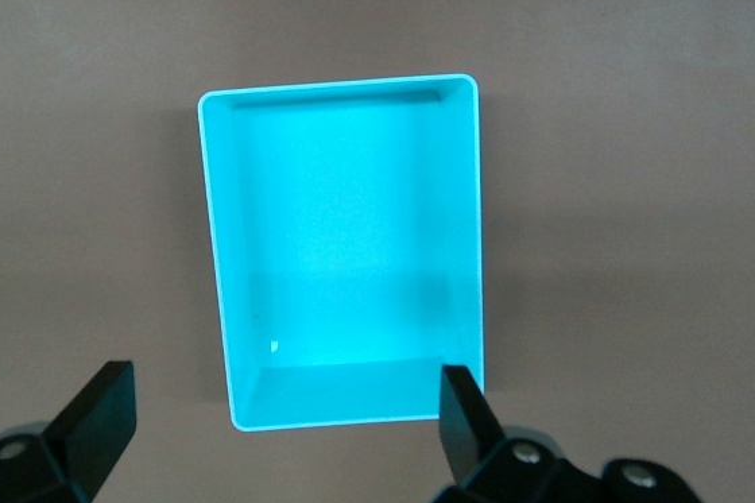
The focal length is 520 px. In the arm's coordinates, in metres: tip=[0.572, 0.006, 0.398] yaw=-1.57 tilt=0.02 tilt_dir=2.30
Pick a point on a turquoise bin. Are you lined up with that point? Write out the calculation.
Turquoise bin: pixel (343, 184)
Going straight down, the gripper lands at: (317, 194)
Gap right in the picture ≈ 0.027 m
Gap up in the picture ≈ 0.010 m
Picture right, in the arm's axes = (cos(yaw), sin(yaw)) = (cos(-1.57), sin(-1.57)) = (0.001, -1.000)
Picture up, in the arm's axes = (-sin(yaw), cos(yaw)) = (1.000, 0.001)
Move = gap right * picture right + gap up * picture up = 0.027 * (0.001, -1.000) + 0.010 * (1.000, 0.001) = (0.010, -0.027) m
Target = tip + move = (0.572, 0.006) + (0.010, -0.027) = (0.582, -0.021) m
Distance to move = sqrt(0.010^2 + (-0.027)^2) = 0.029 m
Lined up (within 0.02 m)? 0.029 >= 0.02, so no
